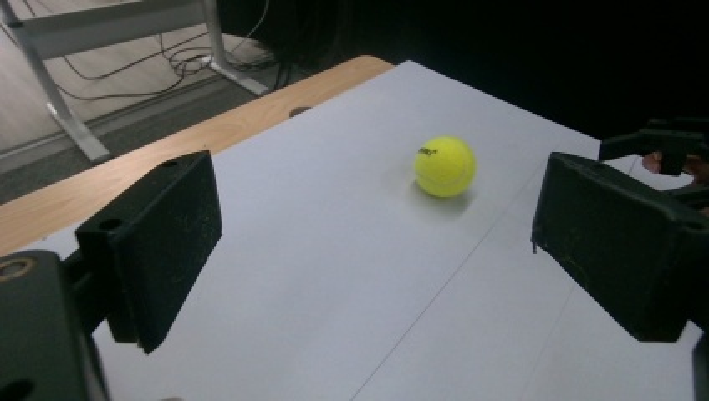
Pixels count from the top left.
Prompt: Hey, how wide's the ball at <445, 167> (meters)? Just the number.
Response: 0.065

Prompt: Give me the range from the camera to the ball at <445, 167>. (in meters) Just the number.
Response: 0.375

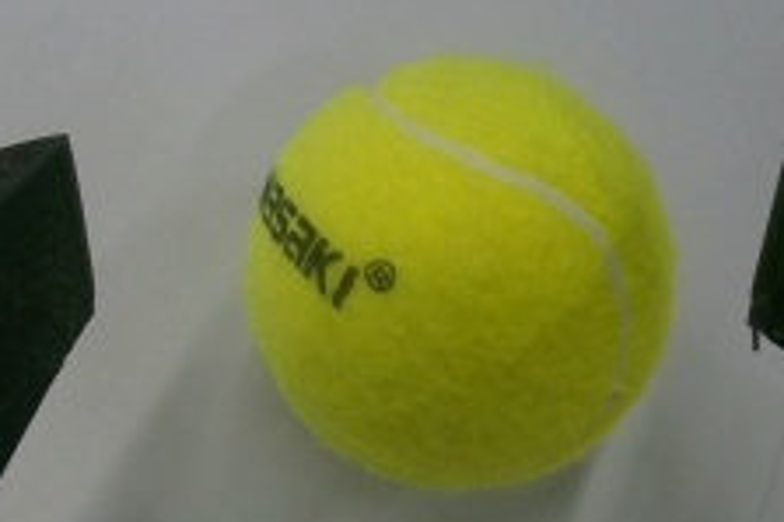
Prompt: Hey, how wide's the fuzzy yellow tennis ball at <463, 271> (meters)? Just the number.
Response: 0.059

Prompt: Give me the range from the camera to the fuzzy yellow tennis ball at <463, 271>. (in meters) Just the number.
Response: 0.091

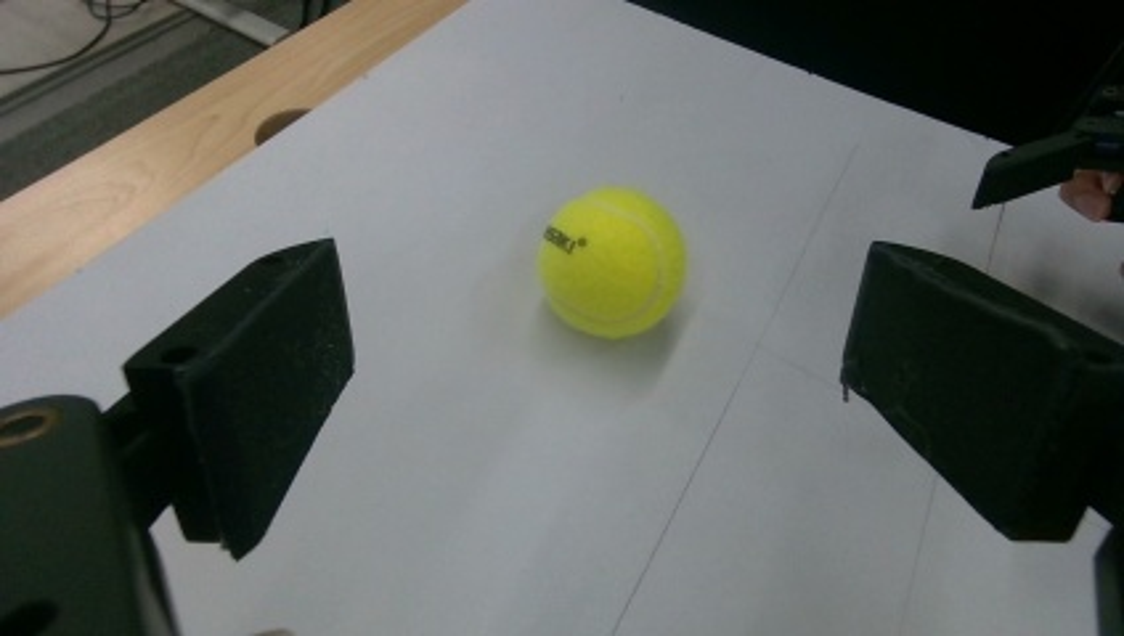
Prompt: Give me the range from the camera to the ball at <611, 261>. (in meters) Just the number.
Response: 0.231

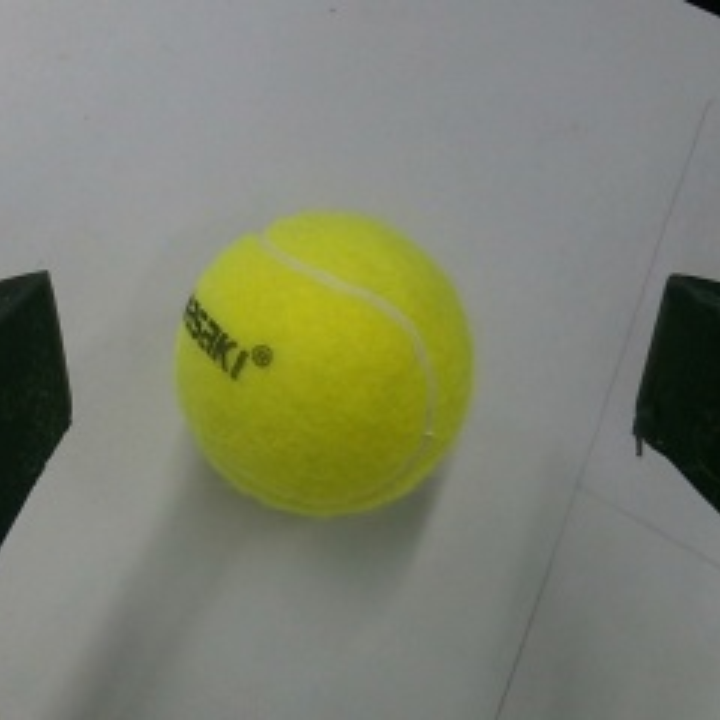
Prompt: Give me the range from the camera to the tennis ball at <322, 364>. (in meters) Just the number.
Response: 0.117

